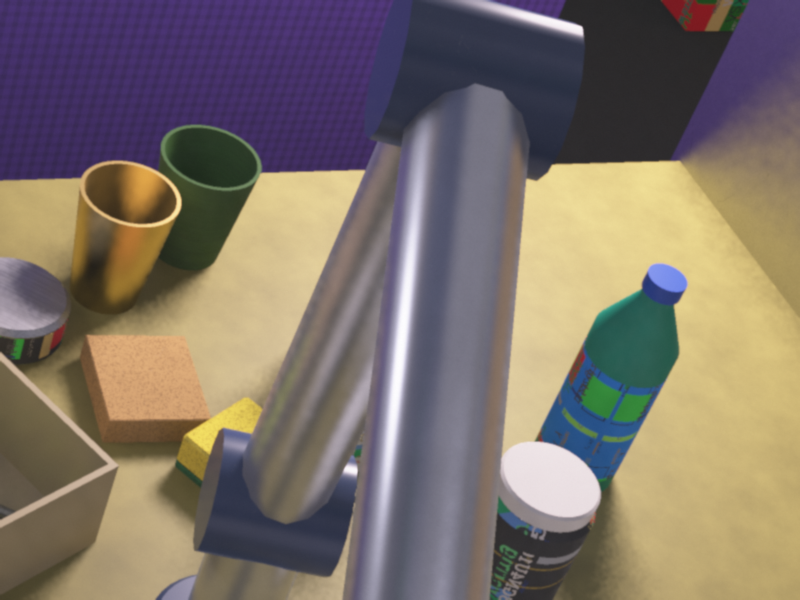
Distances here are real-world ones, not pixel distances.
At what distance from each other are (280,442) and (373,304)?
0.456 feet

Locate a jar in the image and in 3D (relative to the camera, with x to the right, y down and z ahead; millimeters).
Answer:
[540,520], at (93, 146, 1293)

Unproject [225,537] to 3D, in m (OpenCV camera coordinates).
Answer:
(-0.100, 0.137, 1.126)

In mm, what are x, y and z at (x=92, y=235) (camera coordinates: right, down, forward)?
(-223, -47, 1421)

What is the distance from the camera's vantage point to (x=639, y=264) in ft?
5.685

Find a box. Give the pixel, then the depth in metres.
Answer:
(143, 387), 1.392 metres

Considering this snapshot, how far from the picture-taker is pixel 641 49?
3864mm

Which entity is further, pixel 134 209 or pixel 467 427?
pixel 134 209

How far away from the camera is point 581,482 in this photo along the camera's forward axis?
1.325m

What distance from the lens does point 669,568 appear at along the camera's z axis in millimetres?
1452

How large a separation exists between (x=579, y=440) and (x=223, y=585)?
0.372 meters

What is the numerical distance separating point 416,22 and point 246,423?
0.585 meters

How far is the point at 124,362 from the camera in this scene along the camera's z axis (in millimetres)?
1405

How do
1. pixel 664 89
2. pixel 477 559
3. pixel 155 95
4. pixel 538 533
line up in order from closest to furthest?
pixel 477 559 < pixel 538 533 < pixel 155 95 < pixel 664 89

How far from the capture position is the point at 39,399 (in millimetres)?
1281

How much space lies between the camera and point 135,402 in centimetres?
137.8

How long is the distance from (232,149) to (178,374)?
213 mm

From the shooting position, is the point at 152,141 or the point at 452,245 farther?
the point at 152,141

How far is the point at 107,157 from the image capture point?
196.0 cm
